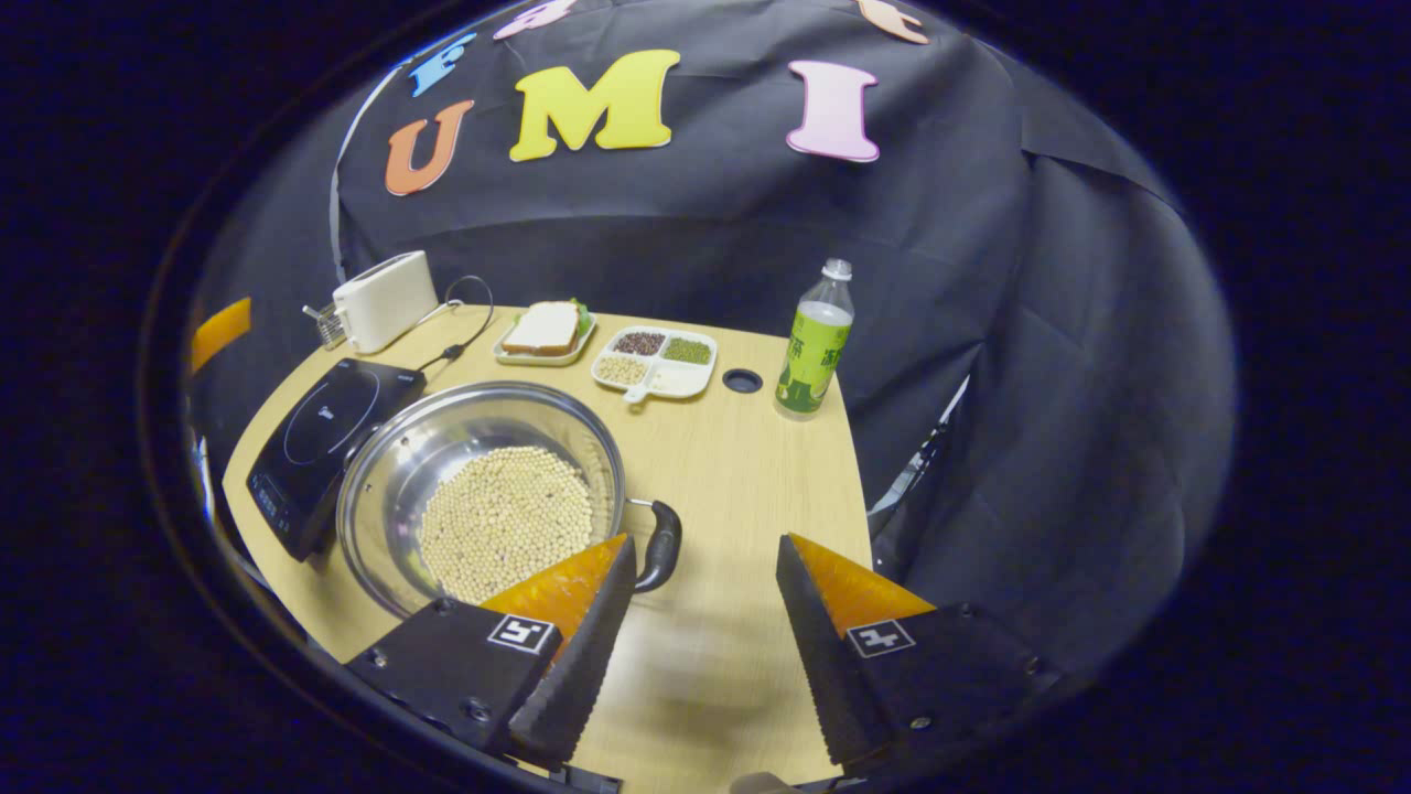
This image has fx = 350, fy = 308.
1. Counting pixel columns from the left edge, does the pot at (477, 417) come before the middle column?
yes
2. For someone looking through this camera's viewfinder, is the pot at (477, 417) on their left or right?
left
